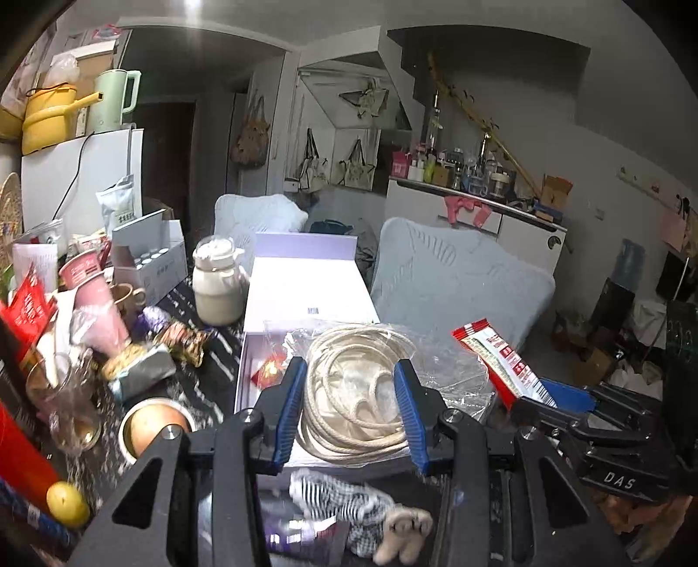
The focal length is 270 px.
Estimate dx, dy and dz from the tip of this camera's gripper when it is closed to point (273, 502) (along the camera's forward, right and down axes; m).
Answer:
(0.083, -0.079, 0.185)

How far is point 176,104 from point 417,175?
3.285 metres

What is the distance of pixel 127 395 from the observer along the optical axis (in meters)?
0.259

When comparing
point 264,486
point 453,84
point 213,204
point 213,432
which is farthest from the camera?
point 213,204

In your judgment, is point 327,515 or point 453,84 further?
point 453,84

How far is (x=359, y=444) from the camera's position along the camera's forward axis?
96mm

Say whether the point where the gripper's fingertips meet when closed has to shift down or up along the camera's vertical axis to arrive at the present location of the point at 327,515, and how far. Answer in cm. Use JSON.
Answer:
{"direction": "down", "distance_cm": 15.9}

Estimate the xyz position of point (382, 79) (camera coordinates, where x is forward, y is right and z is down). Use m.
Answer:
(2.028, 0.341, -2.168)

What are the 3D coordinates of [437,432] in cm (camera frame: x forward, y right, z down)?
(7.1, 2.7, 4.2)

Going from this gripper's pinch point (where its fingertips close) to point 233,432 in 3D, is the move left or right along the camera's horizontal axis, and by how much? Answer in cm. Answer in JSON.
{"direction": "left", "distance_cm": 3.4}

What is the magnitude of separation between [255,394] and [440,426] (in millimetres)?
329

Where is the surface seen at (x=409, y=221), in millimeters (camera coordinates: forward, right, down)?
(649, 155, -187)

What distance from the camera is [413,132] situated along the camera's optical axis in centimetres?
165.8

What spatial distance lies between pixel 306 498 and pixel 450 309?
0.511 meters

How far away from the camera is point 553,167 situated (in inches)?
50.11

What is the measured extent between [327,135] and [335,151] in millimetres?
180

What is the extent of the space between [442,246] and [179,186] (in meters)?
3.685

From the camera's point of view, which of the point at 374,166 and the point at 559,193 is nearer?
the point at 559,193

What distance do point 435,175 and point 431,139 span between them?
45.4 centimetres

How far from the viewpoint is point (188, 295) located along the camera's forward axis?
559mm

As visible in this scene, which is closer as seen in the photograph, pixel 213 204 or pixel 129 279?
pixel 129 279

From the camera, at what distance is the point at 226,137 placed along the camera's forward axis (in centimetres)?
246.7

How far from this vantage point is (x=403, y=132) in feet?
5.740

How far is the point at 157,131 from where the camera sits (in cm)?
230.0

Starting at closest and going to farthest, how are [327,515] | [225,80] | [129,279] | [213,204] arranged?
[327,515], [129,279], [225,80], [213,204]

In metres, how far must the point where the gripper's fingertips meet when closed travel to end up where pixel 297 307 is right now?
0.323

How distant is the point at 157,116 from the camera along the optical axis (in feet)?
7.184
